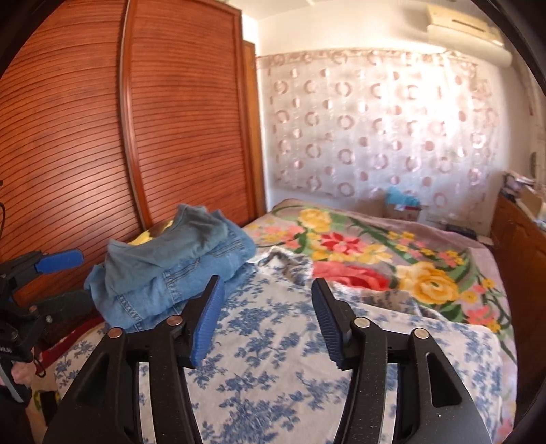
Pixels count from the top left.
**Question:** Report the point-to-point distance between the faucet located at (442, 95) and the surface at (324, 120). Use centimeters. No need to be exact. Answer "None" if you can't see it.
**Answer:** None

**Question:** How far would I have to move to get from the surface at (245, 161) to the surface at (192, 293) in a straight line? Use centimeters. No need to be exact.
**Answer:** 106 cm

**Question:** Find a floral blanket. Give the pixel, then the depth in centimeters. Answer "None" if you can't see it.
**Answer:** (392, 260), 84 cm

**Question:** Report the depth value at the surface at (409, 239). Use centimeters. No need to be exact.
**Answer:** 95 cm

